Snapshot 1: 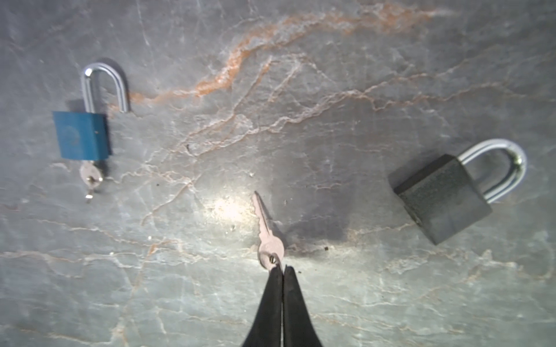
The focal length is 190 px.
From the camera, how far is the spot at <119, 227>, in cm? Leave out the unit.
12.8
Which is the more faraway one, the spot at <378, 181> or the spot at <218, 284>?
spot at <218, 284>
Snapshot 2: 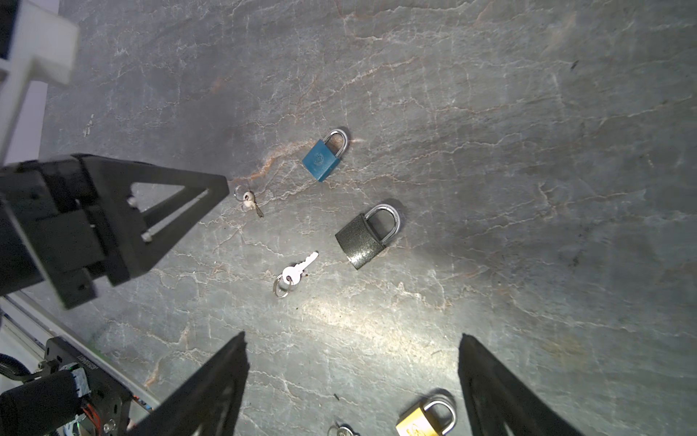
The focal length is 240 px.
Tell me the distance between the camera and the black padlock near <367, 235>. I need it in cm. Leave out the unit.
18.5
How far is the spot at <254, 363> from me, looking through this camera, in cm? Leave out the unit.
23.4
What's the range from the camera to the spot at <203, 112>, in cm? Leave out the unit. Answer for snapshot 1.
10.5
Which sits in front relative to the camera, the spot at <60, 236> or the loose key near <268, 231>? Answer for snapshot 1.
loose key near <268, 231>
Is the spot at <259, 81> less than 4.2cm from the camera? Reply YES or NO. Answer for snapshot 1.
NO.
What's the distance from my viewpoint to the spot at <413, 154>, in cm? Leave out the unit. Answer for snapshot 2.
18.7
